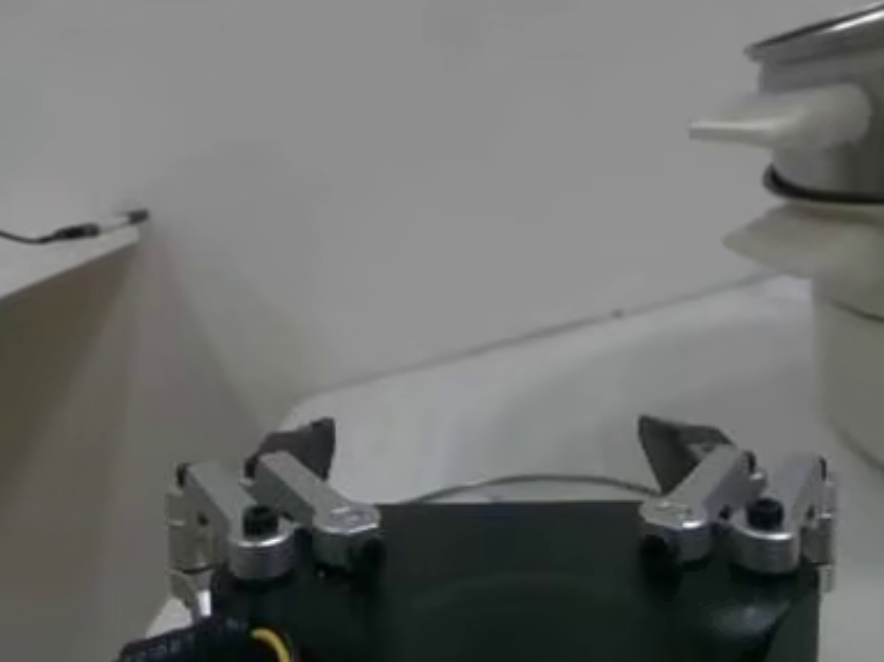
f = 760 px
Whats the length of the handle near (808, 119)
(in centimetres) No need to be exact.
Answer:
8 cm
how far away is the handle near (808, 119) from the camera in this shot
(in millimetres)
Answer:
314 mm
